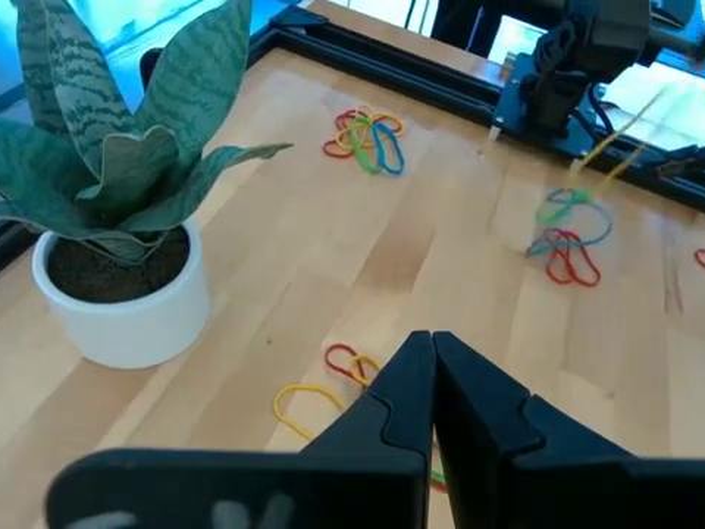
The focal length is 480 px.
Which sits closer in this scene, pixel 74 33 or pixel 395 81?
pixel 74 33

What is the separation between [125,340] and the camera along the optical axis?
1.003ft

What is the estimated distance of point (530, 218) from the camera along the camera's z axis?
1.646ft

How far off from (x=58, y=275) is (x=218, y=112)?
0.14 meters

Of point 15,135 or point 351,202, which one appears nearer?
point 15,135

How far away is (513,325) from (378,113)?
308 millimetres

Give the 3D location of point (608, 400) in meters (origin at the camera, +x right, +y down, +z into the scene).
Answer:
(0.209, 0.111, 0.375)

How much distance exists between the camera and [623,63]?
0.49 metres

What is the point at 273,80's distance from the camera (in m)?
0.58

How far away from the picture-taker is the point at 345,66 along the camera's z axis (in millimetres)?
621

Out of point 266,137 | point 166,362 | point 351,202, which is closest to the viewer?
point 166,362

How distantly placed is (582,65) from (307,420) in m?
0.45

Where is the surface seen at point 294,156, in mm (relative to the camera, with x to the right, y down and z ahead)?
(-60, -113, 503)

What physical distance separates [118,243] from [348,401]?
0.606 feet

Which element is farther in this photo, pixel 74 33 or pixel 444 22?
pixel 444 22

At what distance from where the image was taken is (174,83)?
26.0 centimetres

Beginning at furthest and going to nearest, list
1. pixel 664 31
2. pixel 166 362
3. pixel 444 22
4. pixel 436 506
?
pixel 444 22
pixel 664 31
pixel 166 362
pixel 436 506

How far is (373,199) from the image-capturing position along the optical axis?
18.95 inches

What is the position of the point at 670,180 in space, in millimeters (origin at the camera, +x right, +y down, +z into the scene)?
(384, -102, 555)

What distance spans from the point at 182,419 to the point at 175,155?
17.8cm

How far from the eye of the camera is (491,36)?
868 mm

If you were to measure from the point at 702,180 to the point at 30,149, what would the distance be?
0.69m

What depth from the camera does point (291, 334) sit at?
371 mm
